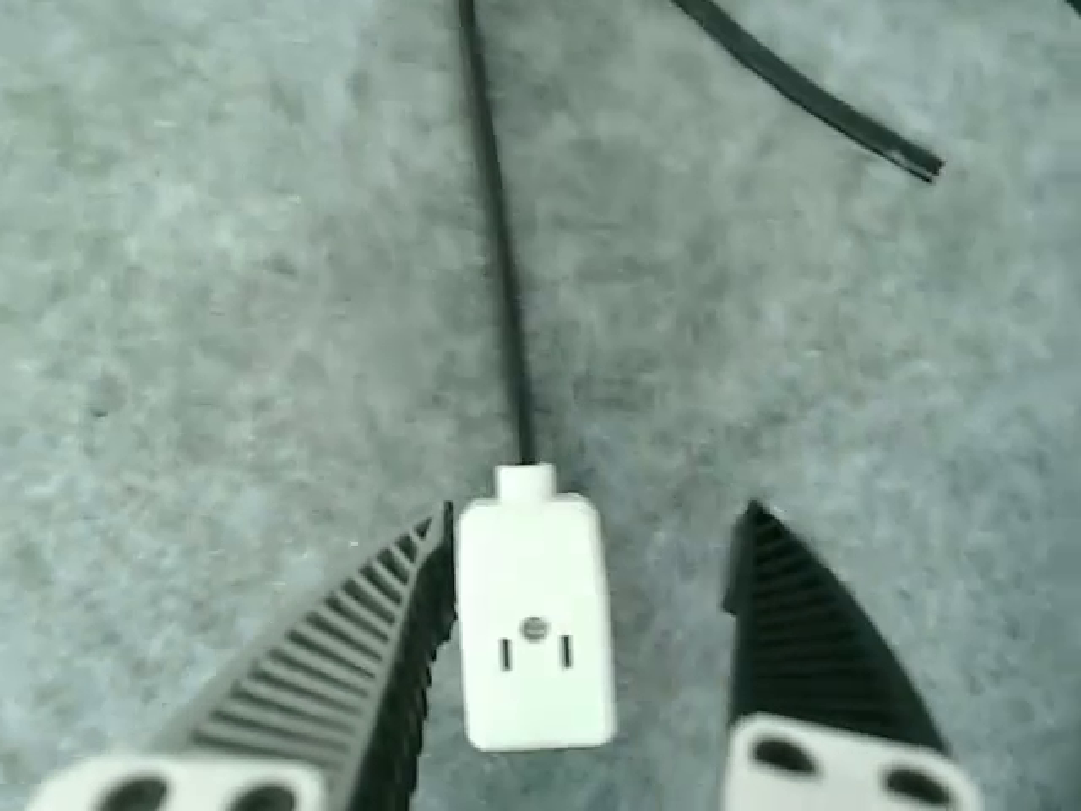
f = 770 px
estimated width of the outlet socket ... 0.024 metres
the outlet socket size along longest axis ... 0.045 metres
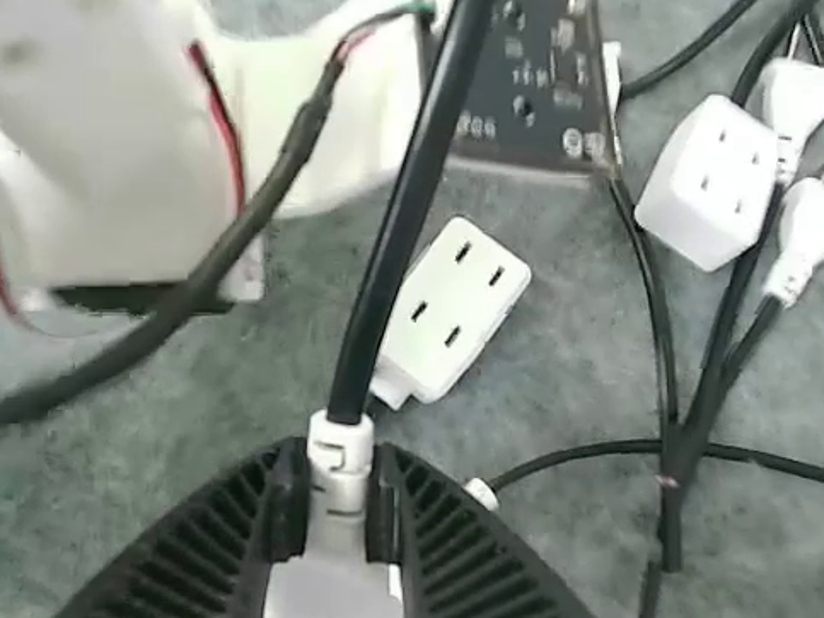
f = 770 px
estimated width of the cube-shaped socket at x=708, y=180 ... 0.035 metres
